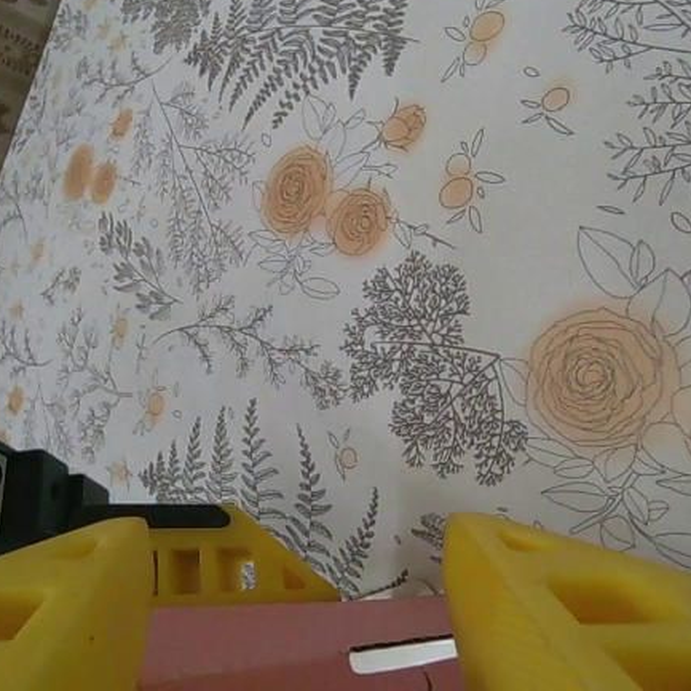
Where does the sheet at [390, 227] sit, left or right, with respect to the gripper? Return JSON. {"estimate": "right"}
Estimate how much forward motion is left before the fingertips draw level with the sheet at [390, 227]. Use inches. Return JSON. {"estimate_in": 6.1}
